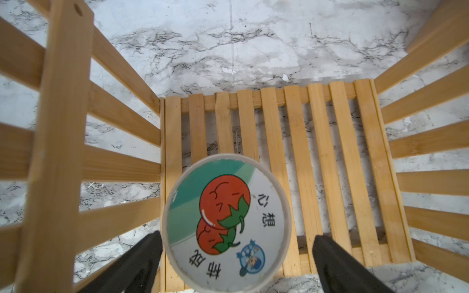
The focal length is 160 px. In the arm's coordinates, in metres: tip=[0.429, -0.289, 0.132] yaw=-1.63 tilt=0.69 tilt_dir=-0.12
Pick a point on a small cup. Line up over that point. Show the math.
Small cup: at (227, 222)
Where the gripper would land: (236, 238)
Error right in the image ≈ -0.006 m
Error up in the image ≈ 0.009 m
Image right, in the arm's axes = (cos(yaw), sin(yaw)) = (cos(-1.63), sin(-1.63)) = (-0.059, -0.998)
Image up, in the arm's axes = (-sin(yaw), cos(yaw)) = (0.998, -0.059)
Move = error right × image right + error up × image up = -0.006 × (-0.059, -0.998) + 0.009 × (0.998, -0.059) = (0.009, 0.005) m
New position = tip + move = (0.429, -0.289) + (0.009, 0.005) = (0.438, -0.284) m
Distance to move = √(0.009² + 0.005²) = 0.010 m
Lined up before moving (within 0.02 m)? 0.010 < 0.02, so yes
